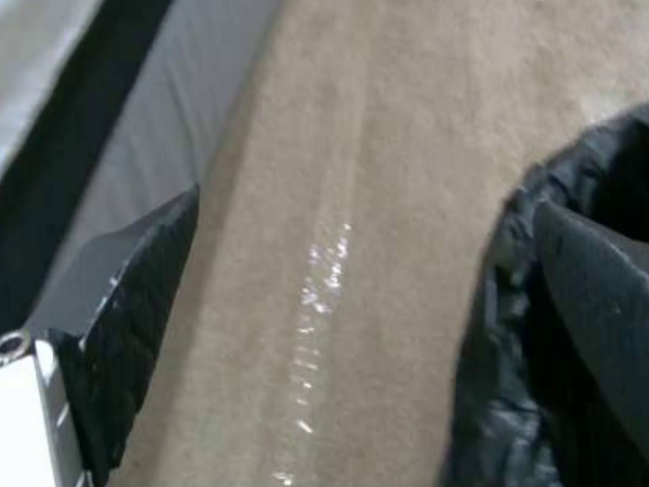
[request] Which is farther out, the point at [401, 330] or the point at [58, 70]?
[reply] The point at [401, 330] is the more distant one.
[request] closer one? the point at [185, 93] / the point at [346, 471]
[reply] The point at [346, 471] is closer.
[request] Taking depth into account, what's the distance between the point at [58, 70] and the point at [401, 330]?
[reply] Roughly 35.6cm.
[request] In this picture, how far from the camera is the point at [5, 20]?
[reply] Somewhere near 23.5cm.
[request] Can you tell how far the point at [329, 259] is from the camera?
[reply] Approximately 53.3cm.
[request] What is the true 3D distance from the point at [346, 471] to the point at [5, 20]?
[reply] About 36.3cm.
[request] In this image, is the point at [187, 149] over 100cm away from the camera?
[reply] no
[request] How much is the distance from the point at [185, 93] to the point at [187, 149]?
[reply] Around 5.0cm, point to point.
